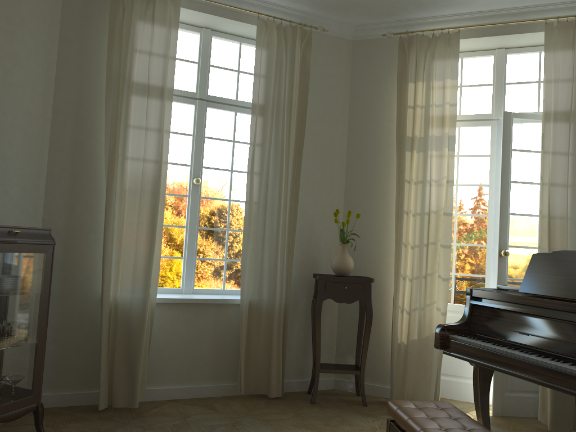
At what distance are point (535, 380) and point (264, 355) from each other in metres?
2.41

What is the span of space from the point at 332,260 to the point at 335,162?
40.2 inches

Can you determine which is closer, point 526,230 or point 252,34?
point 526,230

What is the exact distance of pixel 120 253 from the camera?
4019 mm

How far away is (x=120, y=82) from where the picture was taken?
3978mm

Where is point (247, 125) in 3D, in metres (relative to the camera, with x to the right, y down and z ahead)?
(-0.40, -0.90, 4.95)

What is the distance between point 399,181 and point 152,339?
260cm

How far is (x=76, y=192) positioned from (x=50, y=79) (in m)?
0.91

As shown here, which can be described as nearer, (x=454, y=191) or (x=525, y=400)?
(x=525, y=400)

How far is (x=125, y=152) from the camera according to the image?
13.1 feet

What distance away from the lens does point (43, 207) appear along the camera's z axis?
3.91 metres

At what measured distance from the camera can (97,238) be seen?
407 cm

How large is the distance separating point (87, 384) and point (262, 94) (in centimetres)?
286

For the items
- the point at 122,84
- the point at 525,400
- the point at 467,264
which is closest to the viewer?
the point at 122,84

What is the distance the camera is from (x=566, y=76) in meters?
4.19

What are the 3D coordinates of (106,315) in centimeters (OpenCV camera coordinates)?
(-141, 77, 387)

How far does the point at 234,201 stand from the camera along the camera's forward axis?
15.9 ft

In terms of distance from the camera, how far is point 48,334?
154 inches

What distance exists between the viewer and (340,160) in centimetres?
498

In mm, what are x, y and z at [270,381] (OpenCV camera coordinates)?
(-151, 1459, 4395)

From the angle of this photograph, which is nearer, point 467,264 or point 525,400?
point 525,400

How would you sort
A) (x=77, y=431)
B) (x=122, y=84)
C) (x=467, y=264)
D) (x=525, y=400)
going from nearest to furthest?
(x=77, y=431) < (x=122, y=84) < (x=525, y=400) < (x=467, y=264)

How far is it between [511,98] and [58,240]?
168 inches
